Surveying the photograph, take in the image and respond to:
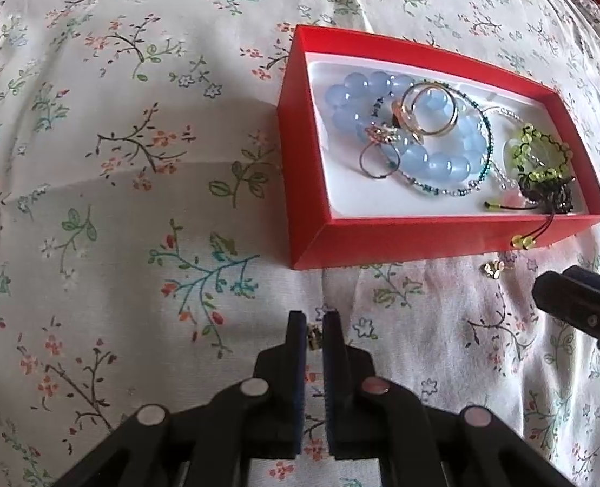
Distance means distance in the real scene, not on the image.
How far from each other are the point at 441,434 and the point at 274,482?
8.5cm

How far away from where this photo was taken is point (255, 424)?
71mm

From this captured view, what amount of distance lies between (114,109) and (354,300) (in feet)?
0.519

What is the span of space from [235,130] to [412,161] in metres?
0.086

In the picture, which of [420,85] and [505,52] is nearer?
[420,85]

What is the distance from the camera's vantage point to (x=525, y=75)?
224 mm

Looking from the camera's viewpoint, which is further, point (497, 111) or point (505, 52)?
point (505, 52)

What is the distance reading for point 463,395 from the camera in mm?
144

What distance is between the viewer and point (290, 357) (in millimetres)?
93

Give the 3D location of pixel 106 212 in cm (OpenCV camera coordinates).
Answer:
(-8.9, -1.4, 13.5)

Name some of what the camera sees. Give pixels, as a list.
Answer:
- tiny gold earring (312, 331)

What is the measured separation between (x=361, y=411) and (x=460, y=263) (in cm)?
12.0

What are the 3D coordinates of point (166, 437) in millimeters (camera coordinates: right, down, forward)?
(-31, 44, 62)

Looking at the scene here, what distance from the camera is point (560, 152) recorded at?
157mm

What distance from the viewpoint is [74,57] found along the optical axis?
0.526ft

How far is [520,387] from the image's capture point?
0.491 ft

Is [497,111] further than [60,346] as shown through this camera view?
Yes

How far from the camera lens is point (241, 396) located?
76mm
